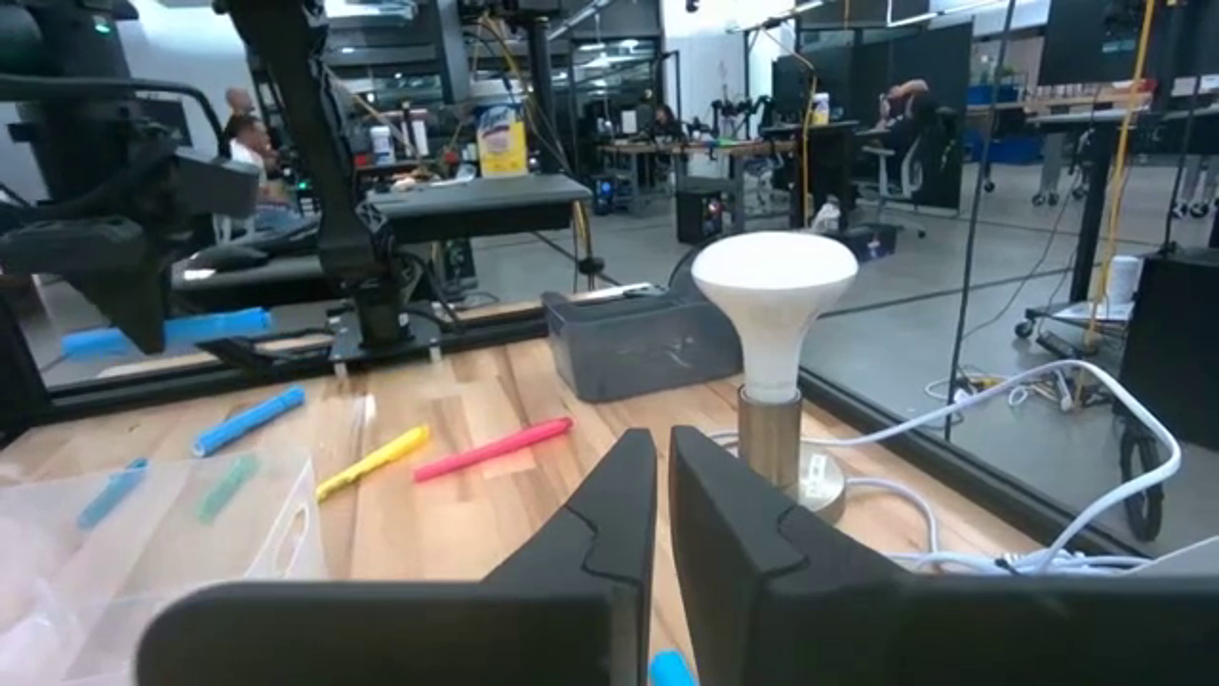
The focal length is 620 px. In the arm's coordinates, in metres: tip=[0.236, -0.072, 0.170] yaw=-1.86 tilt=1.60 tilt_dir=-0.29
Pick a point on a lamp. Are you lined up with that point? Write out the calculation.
Lamp: at (772, 275)
Spot straight below the gripper: below the image
Gap right in the image ≈ 0.079 m
Gap up in the image ≈ 0.233 m
Image right, in the arm's axes = (cos(yaw), sin(yaw)) = (cos(-1.86), sin(-1.86)) = (-0.285, -0.958)
Image up, in the arm's axes = (-sin(yaw), cos(yaw)) = (0.958, -0.285)
Move = gap right · image right + gap up · image up = 0.079 · (-0.285, -0.958) + 0.233 · (0.958, -0.285) = (0.201, -0.142) m
Goal = tip + move = (0.236, -0.072) + (0.201, -0.142) = (0.437, -0.214) m
Distance to move = √(0.201² + (-0.142)²) = 0.246 m
Lined up (within 0.02 m)? 0.246 ≥ 0.02, so no
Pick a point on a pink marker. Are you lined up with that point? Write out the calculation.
Pink marker: at (547, 429)
Spot straight below the gripper: below the image
Gap right in the image ≈ -0.072 m
Gap up in the image ≈ 0.375 m
Image right, in the arm's axes = (cos(yaw), sin(yaw)) = (cos(-1.86), sin(-1.86)) = (-0.285, -0.958)
Image up, in the arm's axes = (-sin(yaw), cos(yaw)) = (0.958, -0.285)
Move = gap right · image right + gap up · image up = -0.072 · (-0.285, -0.958) + 0.375 · (0.958, -0.285) = (0.380, -0.038) m
Goal = tip + move = (0.236, -0.072) + (0.380, -0.038) = (0.616, -0.110) m
Distance to move = √(0.380² + (-0.038)²) = 0.382 m
Lined up (within 0.02 m)? 0.382 ≥ 0.02, so no
